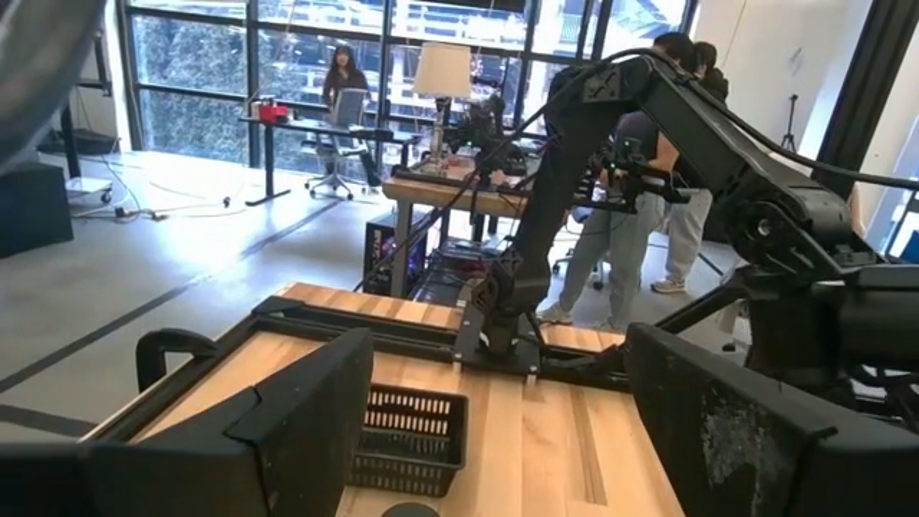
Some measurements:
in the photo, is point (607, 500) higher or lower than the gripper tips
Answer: In the photo, point (607, 500) appears lower than the gripper tips.
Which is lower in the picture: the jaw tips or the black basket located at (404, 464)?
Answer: The black basket located at (404, 464) is lower in the picture.
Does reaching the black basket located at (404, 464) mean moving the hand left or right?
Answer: Horizontally, the black basket located at (404, 464) is offset from the gripper to the left.
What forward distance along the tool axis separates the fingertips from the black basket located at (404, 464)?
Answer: The gripper's remaining advance to be level with the black basket located at (404, 464) is 24.0 centimetres.
